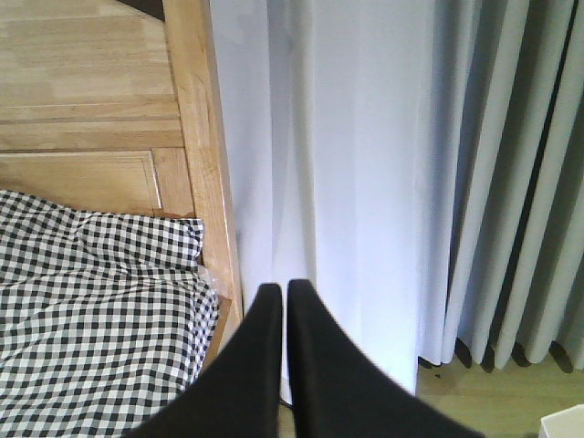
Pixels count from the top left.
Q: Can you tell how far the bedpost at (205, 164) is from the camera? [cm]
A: 80.2 cm
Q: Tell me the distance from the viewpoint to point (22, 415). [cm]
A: 60.0 cm
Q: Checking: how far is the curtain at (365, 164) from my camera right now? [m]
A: 0.933 m
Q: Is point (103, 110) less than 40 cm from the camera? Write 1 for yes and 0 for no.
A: 0
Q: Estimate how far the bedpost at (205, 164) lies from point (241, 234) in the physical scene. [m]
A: 0.251 m
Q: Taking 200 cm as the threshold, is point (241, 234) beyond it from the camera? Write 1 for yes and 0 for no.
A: 0
